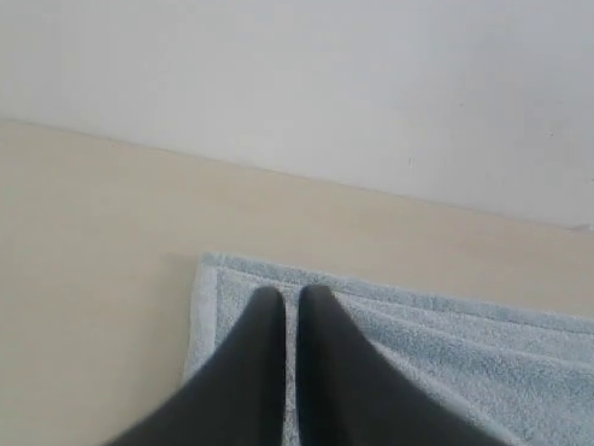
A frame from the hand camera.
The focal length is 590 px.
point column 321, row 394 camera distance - 79 mm
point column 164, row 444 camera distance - 63 mm
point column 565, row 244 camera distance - 680 mm
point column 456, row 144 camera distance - 682 mm
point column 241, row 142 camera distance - 695 mm
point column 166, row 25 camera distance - 631 mm
